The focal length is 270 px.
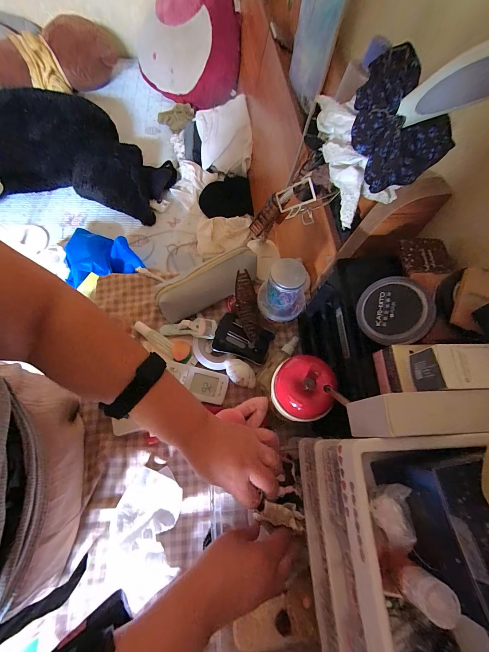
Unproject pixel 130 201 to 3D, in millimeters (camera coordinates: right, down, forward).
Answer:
(-440, -483, 1050)

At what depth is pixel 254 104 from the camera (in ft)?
3.576

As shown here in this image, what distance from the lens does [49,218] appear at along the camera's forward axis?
101.9 centimetres

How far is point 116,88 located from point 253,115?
73.9 centimetres

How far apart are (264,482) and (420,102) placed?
1.342ft

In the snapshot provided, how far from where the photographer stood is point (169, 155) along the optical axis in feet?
3.859

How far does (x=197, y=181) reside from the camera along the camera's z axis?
1074 mm

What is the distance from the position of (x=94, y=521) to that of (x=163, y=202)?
3.306 feet

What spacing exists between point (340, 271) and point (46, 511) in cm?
42.0

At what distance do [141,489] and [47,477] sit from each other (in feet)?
0.478

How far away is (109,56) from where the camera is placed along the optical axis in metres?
1.185

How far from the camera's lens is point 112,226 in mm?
1013

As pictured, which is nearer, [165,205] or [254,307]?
[254,307]

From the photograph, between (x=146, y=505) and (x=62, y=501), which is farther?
(x=146, y=505)

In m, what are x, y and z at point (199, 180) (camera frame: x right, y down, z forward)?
(-0.179, -0.575, 1.070)

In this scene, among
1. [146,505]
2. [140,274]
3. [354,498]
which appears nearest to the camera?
[354,498]

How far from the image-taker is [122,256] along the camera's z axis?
33.24 inches

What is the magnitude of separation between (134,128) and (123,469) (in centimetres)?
144.8

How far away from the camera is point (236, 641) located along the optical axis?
308mm

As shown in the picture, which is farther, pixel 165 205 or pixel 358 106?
pixel 165 205

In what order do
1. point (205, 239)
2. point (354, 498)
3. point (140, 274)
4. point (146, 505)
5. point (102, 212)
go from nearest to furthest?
point (354, 498)
point (146, 505)
point (140, 274)
point (205, 239)
point (102, 212)

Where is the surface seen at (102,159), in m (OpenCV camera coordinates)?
(-0.541, -0.638, 1.036)

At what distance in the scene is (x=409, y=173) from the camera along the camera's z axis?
26.5 centimetres
